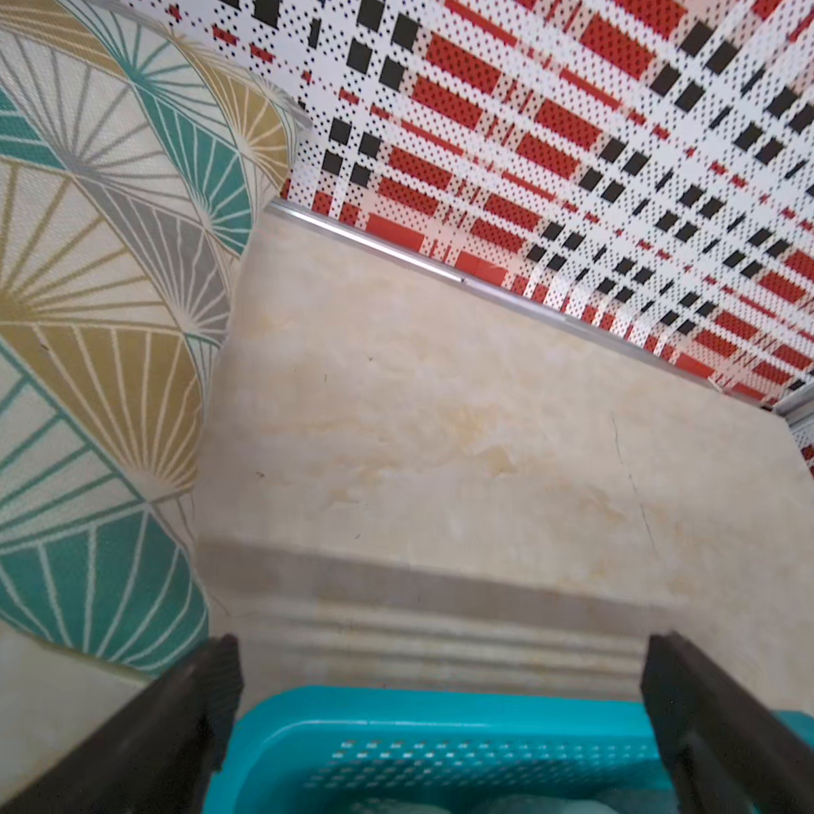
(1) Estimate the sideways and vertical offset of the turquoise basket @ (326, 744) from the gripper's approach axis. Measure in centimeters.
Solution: 4.5 cm left, 10.9 cm down
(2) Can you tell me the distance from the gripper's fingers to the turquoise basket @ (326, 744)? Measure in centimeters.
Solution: 12.5 cm
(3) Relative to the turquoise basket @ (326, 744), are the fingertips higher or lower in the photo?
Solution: higher
